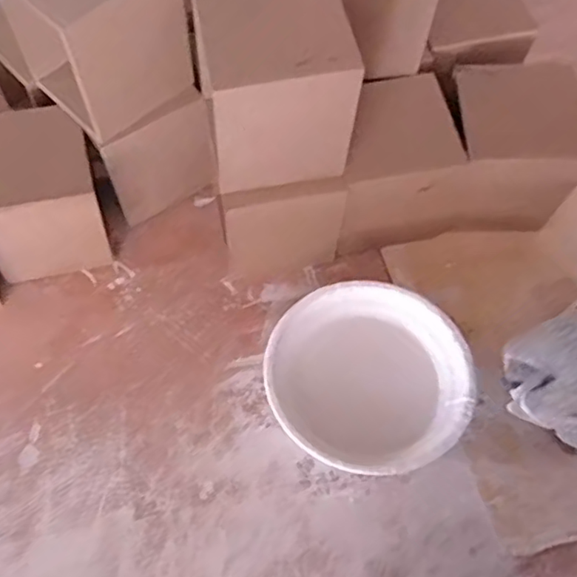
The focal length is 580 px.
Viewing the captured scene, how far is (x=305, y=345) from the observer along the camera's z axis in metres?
0.523

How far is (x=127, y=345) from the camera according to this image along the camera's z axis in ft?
1.828

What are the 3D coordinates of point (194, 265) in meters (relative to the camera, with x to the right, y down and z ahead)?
(-0.098, -0.022, 0.603)

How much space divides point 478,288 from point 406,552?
0.923 ft

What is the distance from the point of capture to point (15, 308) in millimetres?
562

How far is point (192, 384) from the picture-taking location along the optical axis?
541 millimetres

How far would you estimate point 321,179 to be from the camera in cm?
52.1

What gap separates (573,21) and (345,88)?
557mm

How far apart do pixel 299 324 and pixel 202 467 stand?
0.155 meters

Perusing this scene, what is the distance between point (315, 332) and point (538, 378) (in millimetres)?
198

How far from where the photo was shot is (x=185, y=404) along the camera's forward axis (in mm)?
529

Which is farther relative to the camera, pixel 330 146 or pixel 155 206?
pixel 155 206

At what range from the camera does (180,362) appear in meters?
0.552

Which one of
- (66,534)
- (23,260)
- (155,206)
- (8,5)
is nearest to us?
(66,534)

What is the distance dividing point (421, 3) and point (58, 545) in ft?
1.795

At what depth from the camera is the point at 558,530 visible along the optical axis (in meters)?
0.489

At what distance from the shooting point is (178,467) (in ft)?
1.620

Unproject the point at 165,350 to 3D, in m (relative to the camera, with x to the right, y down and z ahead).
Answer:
(-0.122, 0.062, 0.558)

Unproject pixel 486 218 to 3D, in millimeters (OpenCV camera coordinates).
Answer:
(192, -65, 604)

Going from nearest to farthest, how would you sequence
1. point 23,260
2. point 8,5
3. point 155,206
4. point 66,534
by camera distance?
point 66,534 → point 8,5 → point 23,260 → point 155,206

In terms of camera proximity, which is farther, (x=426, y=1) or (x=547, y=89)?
(x=547, y=89)

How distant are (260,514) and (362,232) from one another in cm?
28.9
